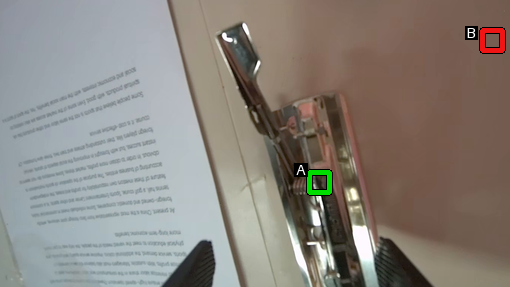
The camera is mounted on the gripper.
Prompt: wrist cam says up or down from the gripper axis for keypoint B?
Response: up

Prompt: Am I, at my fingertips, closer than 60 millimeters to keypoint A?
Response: yep

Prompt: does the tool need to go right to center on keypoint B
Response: yep

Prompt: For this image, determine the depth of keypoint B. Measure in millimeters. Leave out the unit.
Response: 90

